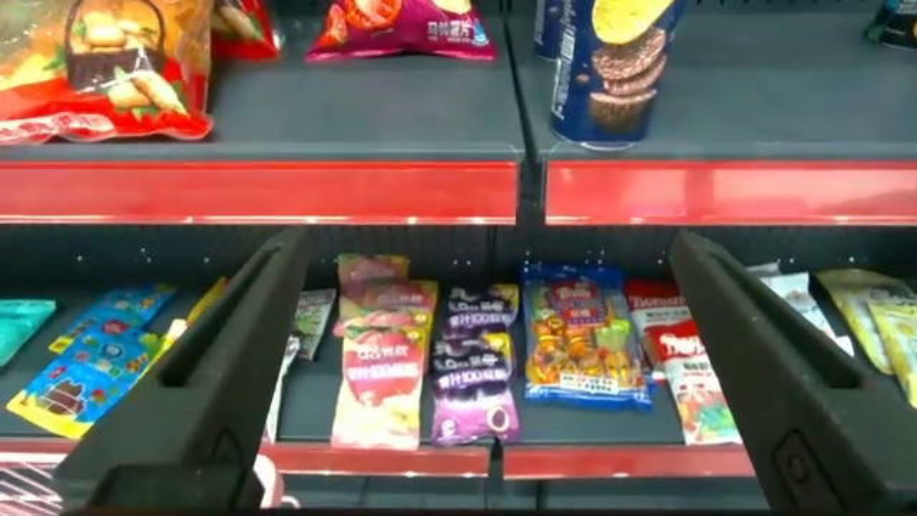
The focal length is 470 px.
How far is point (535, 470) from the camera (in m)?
0.58
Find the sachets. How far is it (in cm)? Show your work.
Location: (474, 359)
Opposite edges: (431, 364), (512, 364)
Size in pixels = 512 − 431 = 81 px
True size ≈ 10.8 cm
Depth = focal length × true size ÷ size in pixels = 470 × 10.8 ÷ 81 = 62.7 cm
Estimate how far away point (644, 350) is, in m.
0.65
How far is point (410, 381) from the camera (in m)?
0.60
